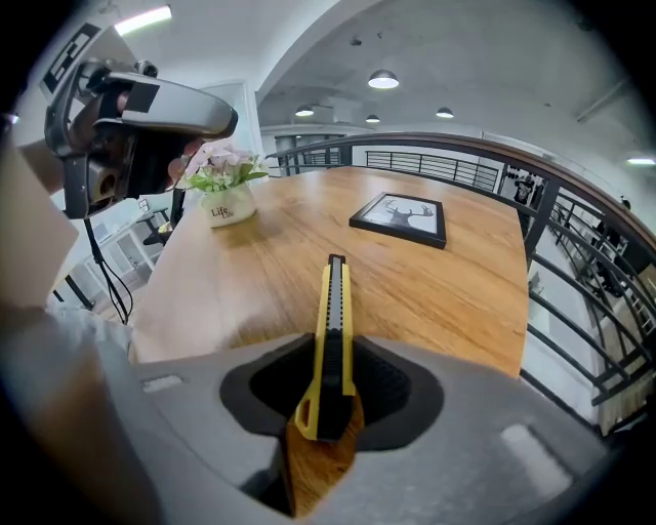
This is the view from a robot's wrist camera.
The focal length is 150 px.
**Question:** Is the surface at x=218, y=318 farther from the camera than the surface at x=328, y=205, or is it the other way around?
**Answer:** The surface at x=328, y=205

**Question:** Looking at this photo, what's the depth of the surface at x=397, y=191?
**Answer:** Around 439 millimetres

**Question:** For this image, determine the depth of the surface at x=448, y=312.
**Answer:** Around 123 millimetres

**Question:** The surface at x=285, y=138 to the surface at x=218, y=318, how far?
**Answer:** Around 6248 millimetres

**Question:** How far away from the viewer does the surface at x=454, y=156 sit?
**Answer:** Around 3749 millimetres

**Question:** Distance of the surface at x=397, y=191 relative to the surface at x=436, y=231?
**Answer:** Around 281 millimetres

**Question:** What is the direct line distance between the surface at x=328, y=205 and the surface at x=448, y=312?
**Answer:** Around 314 millimetres

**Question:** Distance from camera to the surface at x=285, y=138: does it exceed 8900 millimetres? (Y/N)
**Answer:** N

